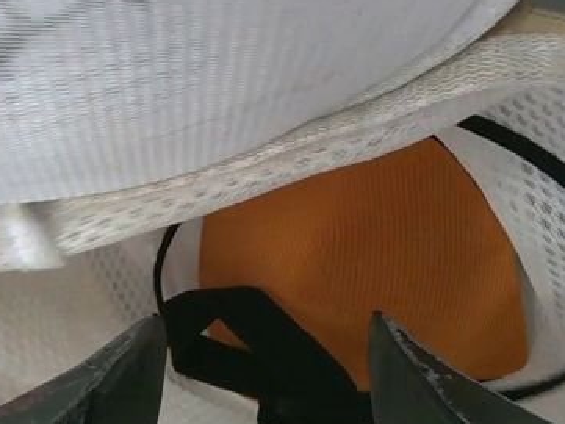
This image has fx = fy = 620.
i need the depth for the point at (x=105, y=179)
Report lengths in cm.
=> Looks like 12.8 centimetres.
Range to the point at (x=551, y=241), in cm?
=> Roughly 18.4 centimetres.
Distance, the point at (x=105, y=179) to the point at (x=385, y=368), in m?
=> Looks like 0.070 metres.
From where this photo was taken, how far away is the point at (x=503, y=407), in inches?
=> Depth: 3.6 inches.
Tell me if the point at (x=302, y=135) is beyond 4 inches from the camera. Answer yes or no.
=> Yes
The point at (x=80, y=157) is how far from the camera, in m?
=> It's 0.120 metres away.
